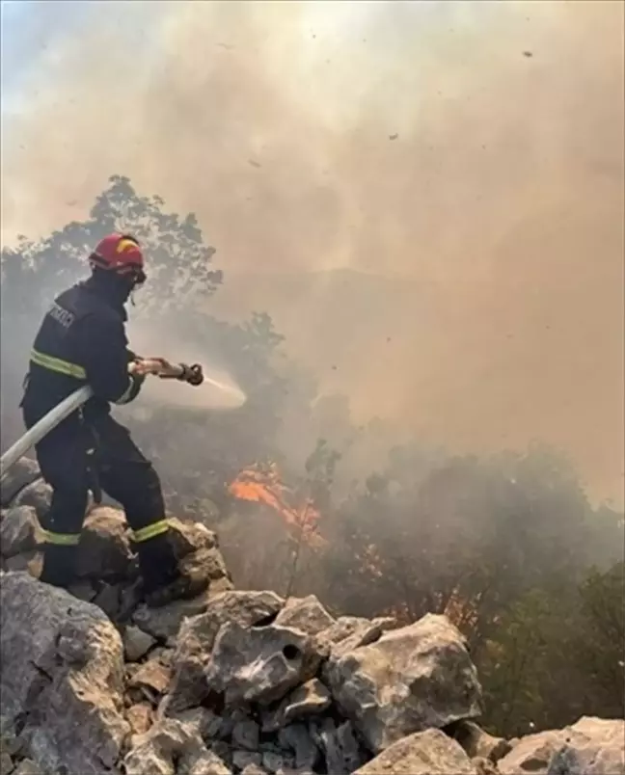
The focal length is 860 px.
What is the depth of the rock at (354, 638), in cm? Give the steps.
Edges: (319, 651), (393, 618)
Actual span ≈ 36.0 cm
Apparent span = √((393 - 319)² + (651 - 618)²) = 81 px
Distance from the camera = focal length × actual span / apparent span = 860 × 36.0 / 81 = 382.2 cm
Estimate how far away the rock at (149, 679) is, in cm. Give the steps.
Edges: (128, 678), (170, 678)
Actual span ≈ 18.6 cm
Apparent span = 170 - 128 = 42 px
Distance from the camera = focal length × actual span / apparent span = 860 × 18.6 / 42 = 380.9 cm
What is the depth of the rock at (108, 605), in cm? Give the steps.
Edges: (113, 585), (113, 621)
Actual span ≈ 18.7 cm
Apparent span = 621 - 585 = 36 px
Distance from the camera = focal length × actual span / apparent span = 860 × 18.7 / 36 = 446.7 cm
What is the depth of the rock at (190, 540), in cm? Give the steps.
Edges: (170, 537), (217, 537)
Actual span ≈ 25.3 cm
Apparent span = 217 - 170 = 47 px
Distance from the camera = focal length × actual span / apparent span = 860 × 25.3 / 47 = 462.9 cm
